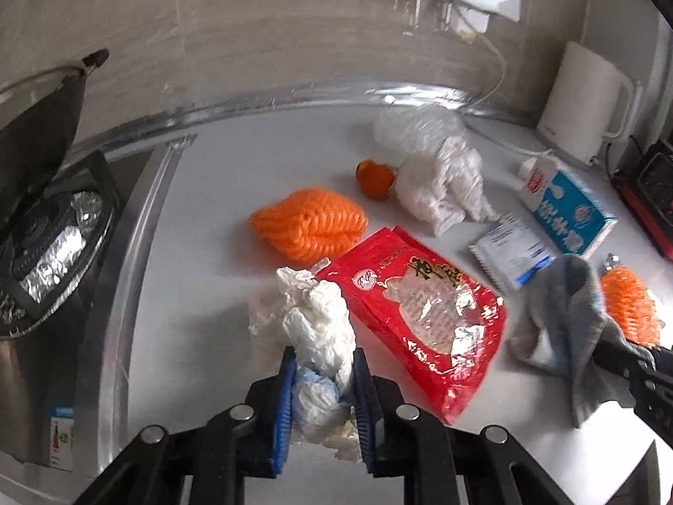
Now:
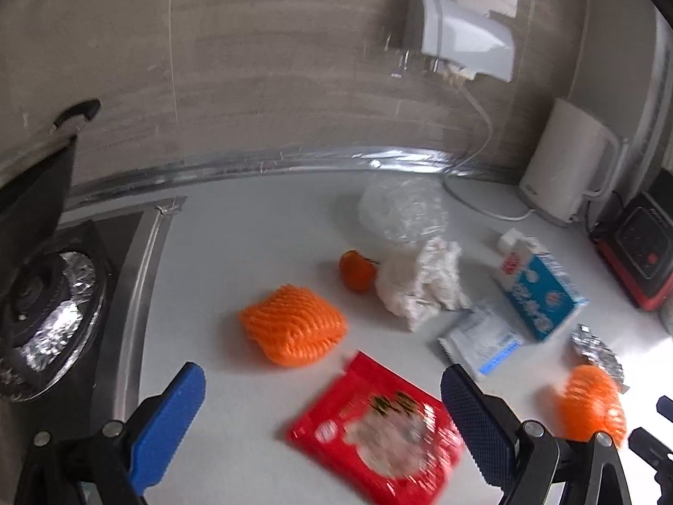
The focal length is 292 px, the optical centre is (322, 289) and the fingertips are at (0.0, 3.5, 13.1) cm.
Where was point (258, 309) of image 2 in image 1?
[269, 207]
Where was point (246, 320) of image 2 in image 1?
[256, 219]
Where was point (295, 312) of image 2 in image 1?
[309, 201]
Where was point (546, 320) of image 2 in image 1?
[576, 238]
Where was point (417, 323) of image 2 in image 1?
[442, 226]
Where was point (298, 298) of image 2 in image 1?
[313, 192]
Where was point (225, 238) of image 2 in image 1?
[237, 161]
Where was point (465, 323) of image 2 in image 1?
[494, 233]
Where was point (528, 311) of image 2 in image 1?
[557, 229]
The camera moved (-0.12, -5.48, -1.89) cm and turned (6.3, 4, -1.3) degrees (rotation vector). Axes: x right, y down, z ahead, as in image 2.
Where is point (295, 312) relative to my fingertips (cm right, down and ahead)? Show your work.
Match in image 1: (309, 201)
Lens distortion: small
Corrected for the turn = (309, 201) rotated by (-6.3, -4, 1.3) degrees = (291, 234)
Shift in y = 234 - 312 = -78 px
Pixels from centre = 234 - 289 = -55 px
Depth = (focal length * move down - pixels from centre * move ahead) / shift = (292 * (-5.48) - (-55) * (-1.89)) / (-78) = (-1600.16 - 103.95) / (-78) = -1704.11 / (-78) = 21.8 cm
Right of the camera = (x - centre x) * depth / focal length = (295 - 322) * 21.8 / 292 = -2.0 cm
Down from the camera = (y - centre y) * depth / focal length = (312 - 289) * 21.8 / 292 = 1.7 cm
From the fingertips = (right, down, depth) - fingertips = (-2.0, 1.7, 21.8) - (0.0, 3.5, 13.1) = (-2.0, -1.8, 8.7) cm
If I closed now, would that point be between the fingertips? no
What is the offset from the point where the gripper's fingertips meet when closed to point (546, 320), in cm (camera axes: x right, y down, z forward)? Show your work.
Match in image 1: (576, 238)
Lens distortion: too large to triangulate
Depth: about 24.4 cm
Right of the camera: about 24.0 cm
Down from the camera: about 3.3 cm
From the fingertips = (right, down, depth) - fingertips = (24.0, 3.3, 24.4) - (0.0, 3.5, 13.1) = (24.0, -0.2, 11.3) cm
If I closed now, would that point be between the fingertips? no
